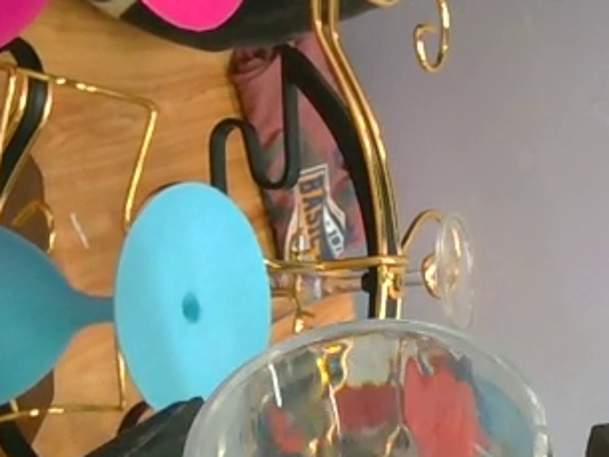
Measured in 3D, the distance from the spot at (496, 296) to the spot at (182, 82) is 43.2 cm.
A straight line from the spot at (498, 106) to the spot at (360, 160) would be 55.0 cm long.
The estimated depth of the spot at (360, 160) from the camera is 33.1 cm.
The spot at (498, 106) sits 83.9 cm from the camera.
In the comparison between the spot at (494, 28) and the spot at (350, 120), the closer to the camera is the spot at (350, 120).
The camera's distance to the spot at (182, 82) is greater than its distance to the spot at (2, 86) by 16.3 cm.
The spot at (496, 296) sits 89.6 cm from the camera.
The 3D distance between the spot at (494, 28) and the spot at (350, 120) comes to 53.7 cm.
